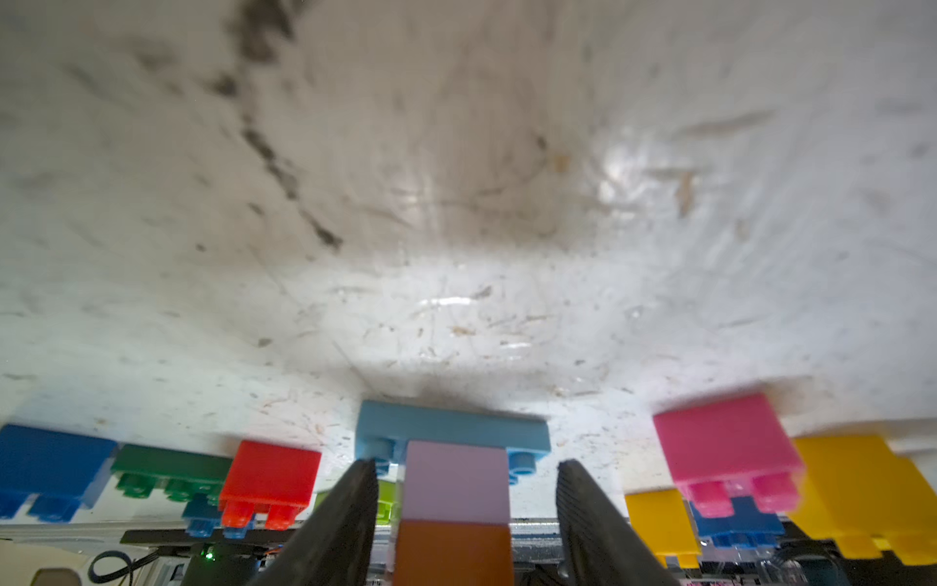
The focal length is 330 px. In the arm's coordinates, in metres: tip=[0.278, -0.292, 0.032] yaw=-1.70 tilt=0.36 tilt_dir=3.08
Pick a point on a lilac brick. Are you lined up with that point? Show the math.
Lilac brick: at (456, 479)
Spot straight below the gripper: (467, 477)
Error right in the image: about -0.003 m
Error up in the image: about 0.001 m
Image right, in the arm's axes = (cos(yaw), sin(yaw)) = (cos(-1.70), sin(-1.70)) = (-0.129, -0.992)
Image up, in the arm's axes = (-sin(yaw), cos(yaw)) = (0.992, -0.129)
Move = error right * image right + error up * image up = -0.003 * (-0.129, -0.992) + 0.001 * (0.992, -0.129) = (0.001, 0.003) m
Target = tip + move = (0.278, -0.292) + (0.001, 0.003) = (0.279, -0.289) m
Distance to move = sqrt(0.001^2 + 0.003^2) = 0.003 m
Lined up (within 0.02 m)? 0.003 < 0.02, so yes
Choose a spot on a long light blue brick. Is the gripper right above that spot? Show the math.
Long light blue brick: at (451, 423)
Spot straight below the gripper: (467, 477)
Error right in the image: about -0.004 m
Error up in the image: about 0.003 m
Image right, in the arm's axes = (cos(yaw), sin(yaw)) = (cos(-1.70), sin(-1.70)) = (-0.129, -0.992)
Image up, in the arm's axes = (-sin(yaw), cos(yaw)) = (0.992, -0.129)
Move = error right * image right + error up * image up = -0.004 * (-0.129, -0.992) + 0.003 * (0.992, -0.129) = (0.003, 0.004) m
Target = tip + move = (0.278, -0.292) + (0.003, 0.004) = (0.281, -0.288) m
Distance to move = sqrt(0.003^2 + 0.004^2) = 0.005 m
Lined up (within 0.02 m)? 0.005 < 0.02, so yes
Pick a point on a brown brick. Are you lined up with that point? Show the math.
Brown brick: at (453, 553)
Spot straight below the gripper: (467, 477)
Error right in the image: about -0.004 m
Error up in the image: about -0.002 m
Image right, in the arm's axes = (cos(yaw), sin(yaw)) = (cos(-1.70), sin(-1.70)) = (-0.129, -0.992)
Image up, in the arm's axes = (-sin(yaw), cos(yaw)) = (0.992, -0.129)
Move = error right * image right + error up * image up = -0.004 * (-0.129, -0.992) + (-0.002) * (0.992, -0.129) = (-0.001, 0.004) m
Target = tip + move = (0.278, -0.292) + (-0.001, 0.004) = (0.277, -0.288) m
Distance to move = sqrt((-0.001)^2 + 0.004^2) = 0.004 m
Lined up (within 0.02 m)? 0.004 < 0.02, so yes
